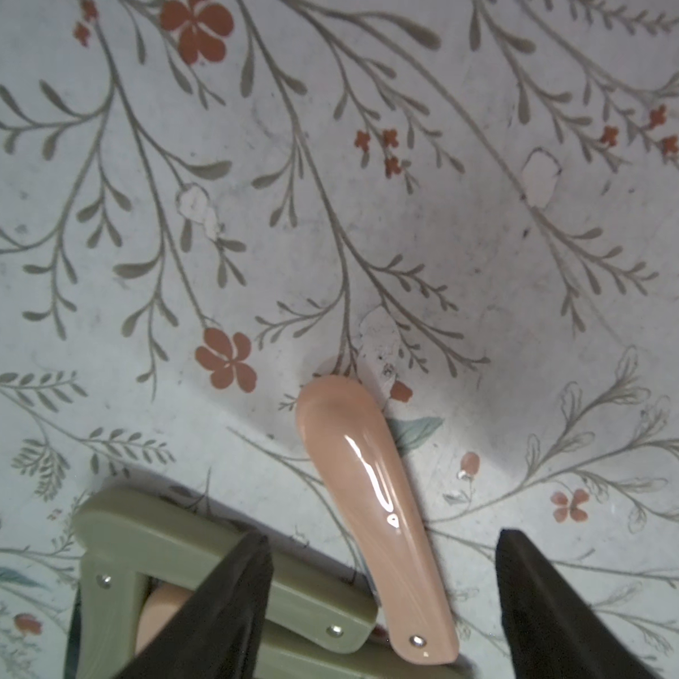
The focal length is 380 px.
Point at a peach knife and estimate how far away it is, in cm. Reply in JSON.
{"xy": [345, 432], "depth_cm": 9.8}
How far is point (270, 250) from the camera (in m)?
0.099
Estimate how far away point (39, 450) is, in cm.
12.5
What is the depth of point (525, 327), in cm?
9.8
